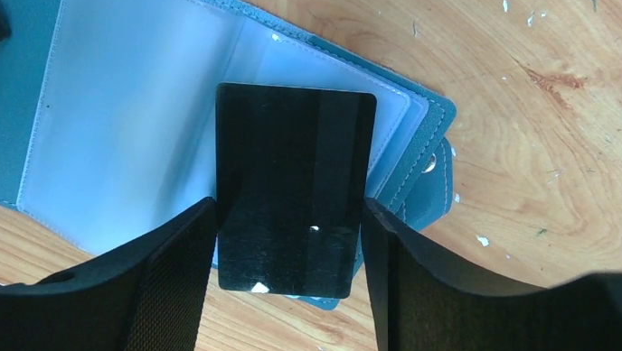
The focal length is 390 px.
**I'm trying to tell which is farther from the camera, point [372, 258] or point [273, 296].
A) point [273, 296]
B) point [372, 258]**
A

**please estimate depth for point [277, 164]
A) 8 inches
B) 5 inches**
B

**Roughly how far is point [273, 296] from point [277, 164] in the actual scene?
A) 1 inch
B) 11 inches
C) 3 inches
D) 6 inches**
C

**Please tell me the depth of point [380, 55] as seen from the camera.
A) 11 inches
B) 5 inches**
B

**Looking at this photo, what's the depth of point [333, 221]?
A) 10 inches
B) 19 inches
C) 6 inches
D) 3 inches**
C

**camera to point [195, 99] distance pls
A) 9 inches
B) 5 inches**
B

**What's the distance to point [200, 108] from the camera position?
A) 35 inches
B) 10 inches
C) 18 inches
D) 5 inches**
D

